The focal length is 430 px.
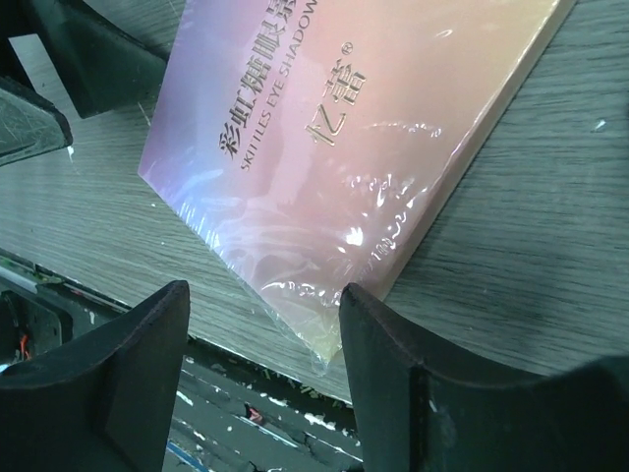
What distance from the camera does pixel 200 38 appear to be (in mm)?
189

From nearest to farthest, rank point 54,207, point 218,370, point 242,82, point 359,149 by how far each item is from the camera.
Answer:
point 359,149 < point 242,82 < point 218,370 < point 54,207

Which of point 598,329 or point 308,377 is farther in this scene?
point 308,377

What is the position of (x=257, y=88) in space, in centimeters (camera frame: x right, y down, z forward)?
(-2.4, -6.0, 17.0)

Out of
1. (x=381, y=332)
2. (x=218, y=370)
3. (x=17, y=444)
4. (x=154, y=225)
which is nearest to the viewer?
(x=17, y=444)

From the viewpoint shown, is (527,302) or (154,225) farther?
(154,225)

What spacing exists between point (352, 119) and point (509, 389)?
114mm

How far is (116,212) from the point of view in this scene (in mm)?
265

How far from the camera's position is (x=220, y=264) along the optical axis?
21.0 centimetres

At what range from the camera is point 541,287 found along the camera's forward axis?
12.9 cm

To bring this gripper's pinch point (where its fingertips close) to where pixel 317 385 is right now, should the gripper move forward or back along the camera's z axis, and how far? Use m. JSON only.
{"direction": "forward", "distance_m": 0.032}

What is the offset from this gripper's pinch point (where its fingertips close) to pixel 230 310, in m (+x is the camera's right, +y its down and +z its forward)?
(-0.024, 0.017, 0.060)

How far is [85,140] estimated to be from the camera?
283 millimetres

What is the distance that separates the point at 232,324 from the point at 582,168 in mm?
155

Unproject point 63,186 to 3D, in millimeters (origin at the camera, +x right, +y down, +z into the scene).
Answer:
(-194, -38, 309)

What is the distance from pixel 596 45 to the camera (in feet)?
0.388

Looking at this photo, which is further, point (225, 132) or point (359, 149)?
point (225, 132)

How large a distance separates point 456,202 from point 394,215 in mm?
20

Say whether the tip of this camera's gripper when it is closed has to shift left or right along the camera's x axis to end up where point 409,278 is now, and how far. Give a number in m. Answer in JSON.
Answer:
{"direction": "right", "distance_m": 0.051}

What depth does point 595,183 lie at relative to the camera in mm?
120

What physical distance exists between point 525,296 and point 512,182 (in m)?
0.034

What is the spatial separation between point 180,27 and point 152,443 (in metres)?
0.181

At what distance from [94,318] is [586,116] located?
302mm

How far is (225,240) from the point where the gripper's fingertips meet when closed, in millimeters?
48

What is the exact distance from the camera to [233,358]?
212 millimetres

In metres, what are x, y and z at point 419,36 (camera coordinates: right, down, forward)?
(0.031, -0.060, 0.132)

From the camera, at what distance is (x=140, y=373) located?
89 millimetres
